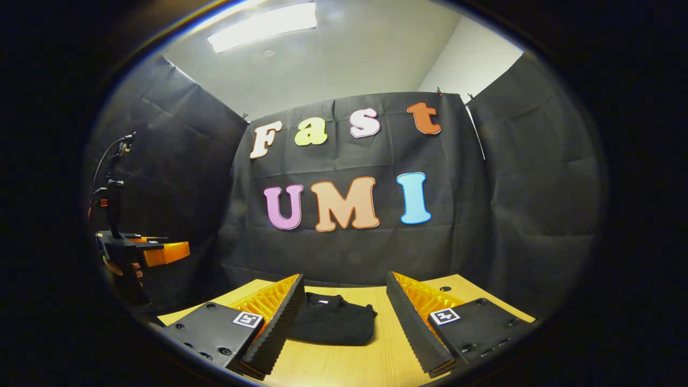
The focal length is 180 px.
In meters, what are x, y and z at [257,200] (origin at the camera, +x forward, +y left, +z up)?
(1.073, 0.547, 0.075)

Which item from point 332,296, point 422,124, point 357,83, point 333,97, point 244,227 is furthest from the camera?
point 333,97

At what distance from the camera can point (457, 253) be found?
76.9cm

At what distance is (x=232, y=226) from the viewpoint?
1.085 meters

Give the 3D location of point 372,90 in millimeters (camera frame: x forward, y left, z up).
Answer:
(1665, -386, 1655)

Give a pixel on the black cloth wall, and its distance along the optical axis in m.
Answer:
(350,246), 0.925 m

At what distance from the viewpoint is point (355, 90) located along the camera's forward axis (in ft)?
5.495

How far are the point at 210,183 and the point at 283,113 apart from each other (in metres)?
0.796

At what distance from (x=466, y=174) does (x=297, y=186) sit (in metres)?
0.993

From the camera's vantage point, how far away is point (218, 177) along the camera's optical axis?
1040 millimetres

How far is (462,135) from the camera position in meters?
0.817

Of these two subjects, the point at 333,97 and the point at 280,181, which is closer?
the point at 280,181

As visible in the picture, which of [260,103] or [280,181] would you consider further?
[260,103]

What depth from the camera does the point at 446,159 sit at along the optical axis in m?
0.839

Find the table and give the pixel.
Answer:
(377,360)

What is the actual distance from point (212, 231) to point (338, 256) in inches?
35.74

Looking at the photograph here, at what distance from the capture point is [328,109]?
1054 millimetres

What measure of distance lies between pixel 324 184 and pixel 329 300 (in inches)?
27.19

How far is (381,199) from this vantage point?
910 mm

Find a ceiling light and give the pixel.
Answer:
[263, 24]
